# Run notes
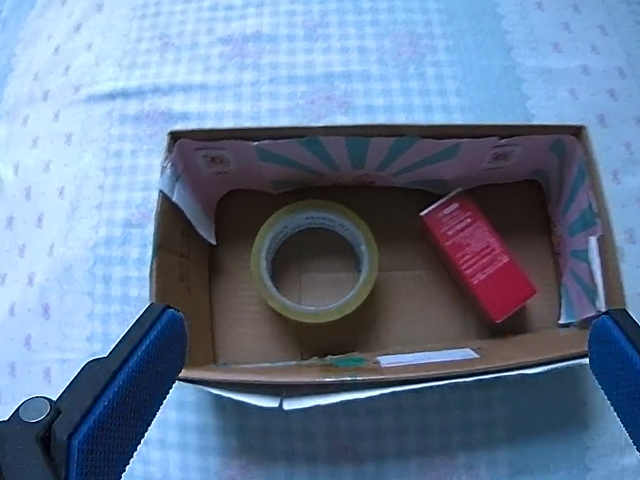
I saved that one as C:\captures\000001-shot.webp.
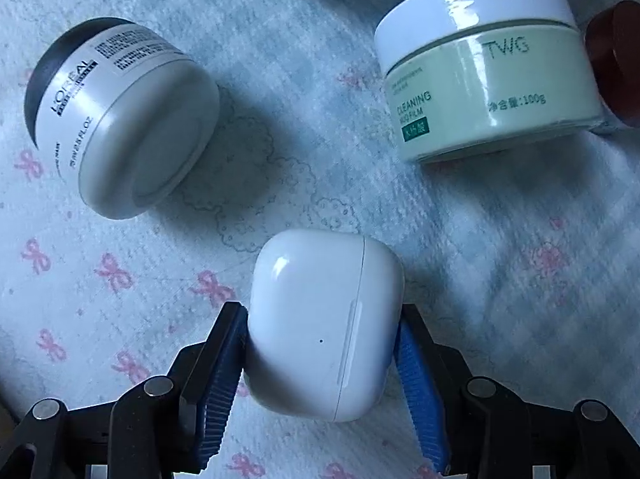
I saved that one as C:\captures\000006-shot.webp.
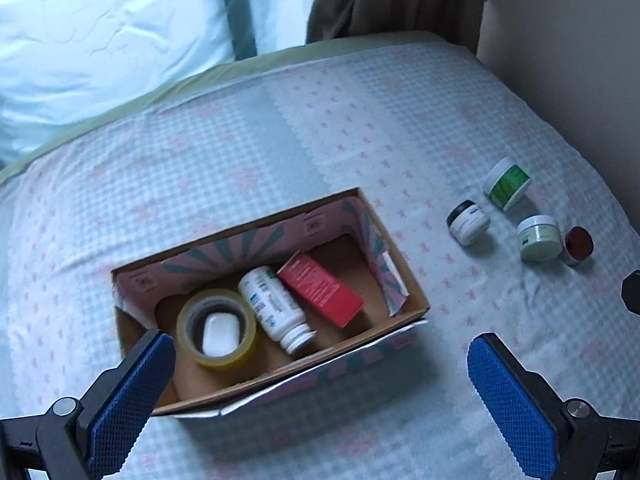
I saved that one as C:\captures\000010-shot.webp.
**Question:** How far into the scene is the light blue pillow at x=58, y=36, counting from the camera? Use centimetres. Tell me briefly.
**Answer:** Estimated at 61.3 cm.

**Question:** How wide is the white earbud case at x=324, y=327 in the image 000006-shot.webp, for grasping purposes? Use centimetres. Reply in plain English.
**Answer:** The white earbud case at x=324, y=327 in the image 000006-shot.webp: about 4.1 cm.

